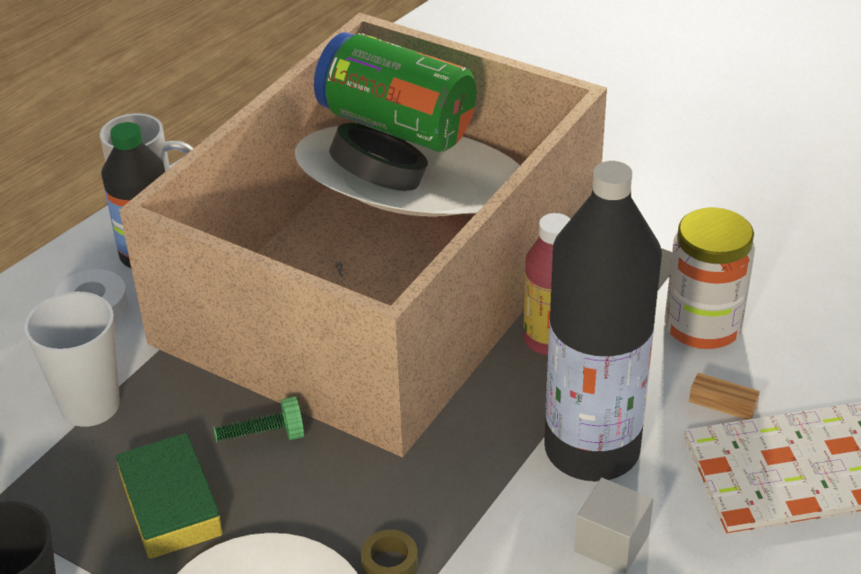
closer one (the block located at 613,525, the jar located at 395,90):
the block
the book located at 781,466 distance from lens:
4.2 feet
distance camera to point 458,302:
4.3 feet
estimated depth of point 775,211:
5.2 feet
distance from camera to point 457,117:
4.8 feet
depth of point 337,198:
5.3 feet
